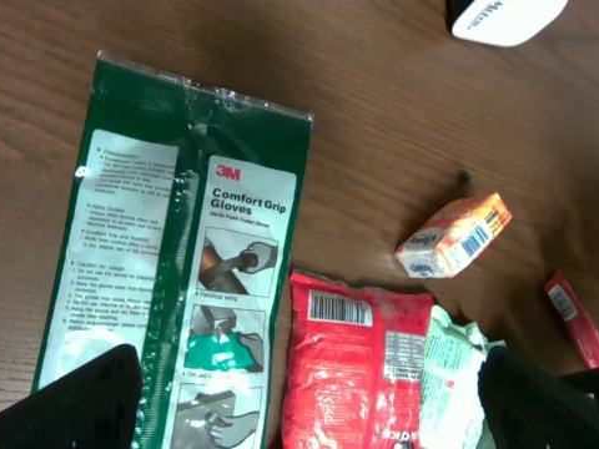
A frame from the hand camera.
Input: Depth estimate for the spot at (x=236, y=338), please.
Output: Depth: 25.1 centimetres.
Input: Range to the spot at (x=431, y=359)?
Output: Around 28.9 centimetres.
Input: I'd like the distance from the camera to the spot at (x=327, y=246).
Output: 29.7 centimetres.
